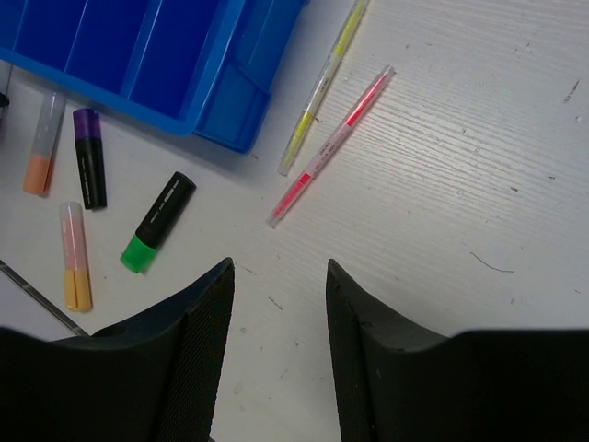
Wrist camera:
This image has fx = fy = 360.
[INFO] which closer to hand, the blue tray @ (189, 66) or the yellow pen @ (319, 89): The yellow pen.
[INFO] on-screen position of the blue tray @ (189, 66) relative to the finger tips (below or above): Above.
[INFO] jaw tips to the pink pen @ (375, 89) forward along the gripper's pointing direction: 16.7 centimeters.
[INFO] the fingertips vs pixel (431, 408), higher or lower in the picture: Higher.
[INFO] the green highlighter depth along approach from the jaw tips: 12.9 centimeters.
